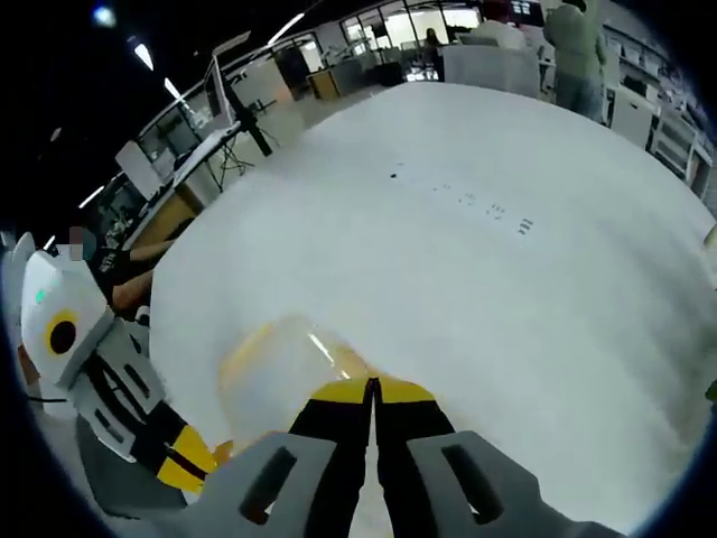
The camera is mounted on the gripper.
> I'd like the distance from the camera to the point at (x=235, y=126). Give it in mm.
~510 mm
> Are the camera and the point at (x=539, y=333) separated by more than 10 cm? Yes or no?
yes
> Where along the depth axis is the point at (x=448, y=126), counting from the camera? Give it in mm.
~416 mm
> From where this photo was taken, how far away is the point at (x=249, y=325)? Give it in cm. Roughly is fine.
~27 cm
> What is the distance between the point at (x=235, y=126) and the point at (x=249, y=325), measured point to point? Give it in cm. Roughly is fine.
~59 cm
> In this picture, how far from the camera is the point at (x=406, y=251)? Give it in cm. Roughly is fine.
~26 cm
